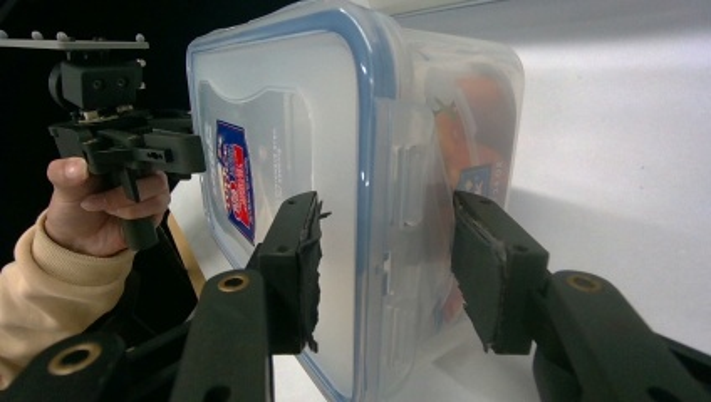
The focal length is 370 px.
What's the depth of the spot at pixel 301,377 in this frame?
8.7 inches.

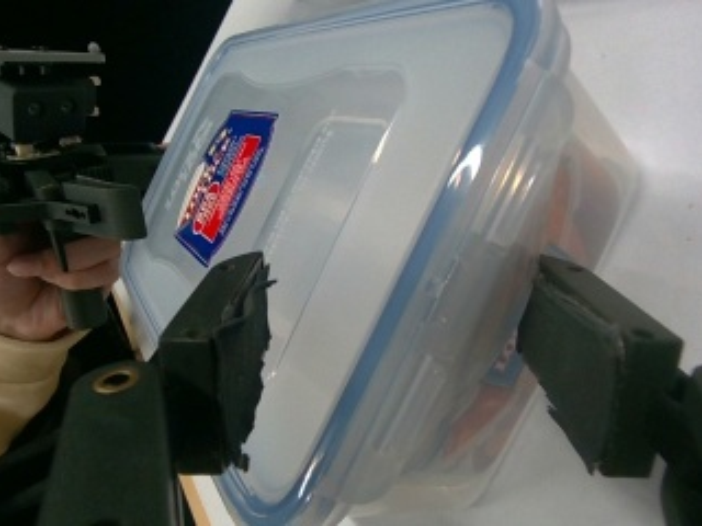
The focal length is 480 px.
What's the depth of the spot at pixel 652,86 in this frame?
5.3 inches.

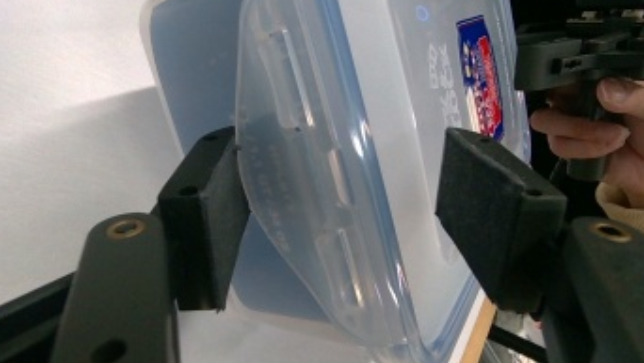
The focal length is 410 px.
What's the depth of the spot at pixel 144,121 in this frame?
5.8 inches.

